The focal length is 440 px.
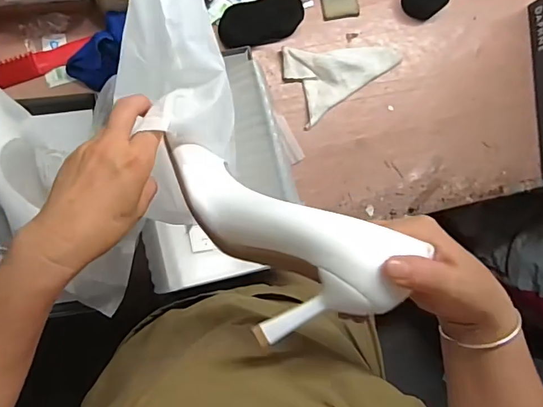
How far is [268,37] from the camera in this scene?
2.144 feet

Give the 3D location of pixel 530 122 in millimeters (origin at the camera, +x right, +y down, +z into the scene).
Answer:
(417, -134, 788)

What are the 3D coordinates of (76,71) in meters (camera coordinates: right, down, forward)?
(-0.285, -0.192, 0.605)

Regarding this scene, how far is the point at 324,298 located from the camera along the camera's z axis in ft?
1.079

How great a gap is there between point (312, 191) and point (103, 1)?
413mm

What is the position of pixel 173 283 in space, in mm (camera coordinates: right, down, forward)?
(-127, 102, 554)

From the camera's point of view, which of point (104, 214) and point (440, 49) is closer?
point (104, 214)

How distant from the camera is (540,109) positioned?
2.583 feet

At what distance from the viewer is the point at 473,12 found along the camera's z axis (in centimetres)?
77.8

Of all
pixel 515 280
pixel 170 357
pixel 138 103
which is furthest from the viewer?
pixel 515 280

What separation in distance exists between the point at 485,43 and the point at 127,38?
62.1 centimetres

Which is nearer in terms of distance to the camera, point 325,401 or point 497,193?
point 325,401

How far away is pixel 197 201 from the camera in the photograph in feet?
1.102

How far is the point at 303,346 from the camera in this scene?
15.38 inches

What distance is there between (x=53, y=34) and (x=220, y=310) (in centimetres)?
47.2

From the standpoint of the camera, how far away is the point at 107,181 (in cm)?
30.4

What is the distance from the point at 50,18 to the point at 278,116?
1.180ft

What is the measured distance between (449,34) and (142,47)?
0.567 metres

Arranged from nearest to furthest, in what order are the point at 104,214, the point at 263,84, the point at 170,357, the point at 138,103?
1. the point at 104,214
2. the point at 138,103
3. the point at 170,357
4. the point at 263,84

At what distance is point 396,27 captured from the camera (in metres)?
0.751

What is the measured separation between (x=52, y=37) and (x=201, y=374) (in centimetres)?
54.0

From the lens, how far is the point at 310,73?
696 mm

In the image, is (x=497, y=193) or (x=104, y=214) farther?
(x=497, y=193)
